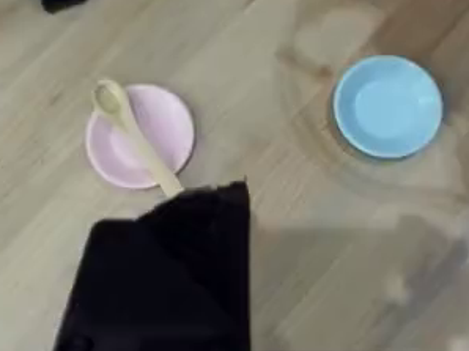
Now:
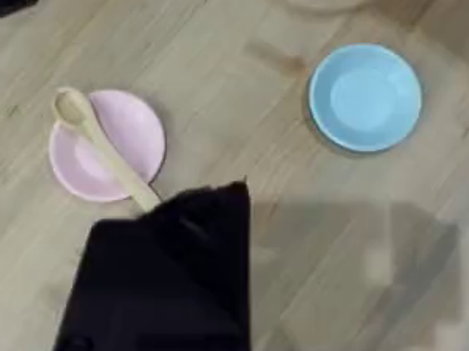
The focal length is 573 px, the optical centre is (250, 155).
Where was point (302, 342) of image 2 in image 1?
[312, 336]
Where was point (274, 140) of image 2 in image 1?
[298, 142]
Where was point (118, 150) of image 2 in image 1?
[150, 141]
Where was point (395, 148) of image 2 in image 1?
[415, 157]
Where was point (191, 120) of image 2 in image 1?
[220, 118]
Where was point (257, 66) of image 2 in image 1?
[286, 72]
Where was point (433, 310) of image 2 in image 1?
[443, 316]
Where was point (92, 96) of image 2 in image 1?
[129, 90]
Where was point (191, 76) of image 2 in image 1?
[223, 77]
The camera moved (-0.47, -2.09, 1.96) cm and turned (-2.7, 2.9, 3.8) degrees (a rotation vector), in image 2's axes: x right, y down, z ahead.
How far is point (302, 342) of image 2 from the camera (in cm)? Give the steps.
In image 1: (312, 336)
Lens distortion: small
With the camera's turn undone = (312, 336) rotated by (2.7, -2.9, -3.8) degrees = (293, 303)
Shift in y = 303 − 342 = -39 px
Pixels from centre = 303 − 155 = 148 px
Depth = (focal length × move down − pixels from centre × move ahead) / shift = (573 × (-2.09) − 148 × 1.96) / (-39) = (-1197.57 − 290.08) / (-39) = -1487.65 / (-39) = 38.1 cm
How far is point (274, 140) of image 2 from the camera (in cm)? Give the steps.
In image 1: (298, 142)
Lens distortion: small
With the camera's turn undone = (298, 142) rotated by (2.7, -2.9, -3.8) degrees = (267, 113)
Shift in y = 113 − 140 = -27 px
Pixels from centre = 113 − 155 = -42 px
Depth = (focal length × move down − pixels from centre × move ahead) / shift = (573 × (-2.09) − (-42) × 1.96) / (-27) = (-1197.57 − (-82.32)) / (-27) = -1115.25 / (-27) = 41.3 cm
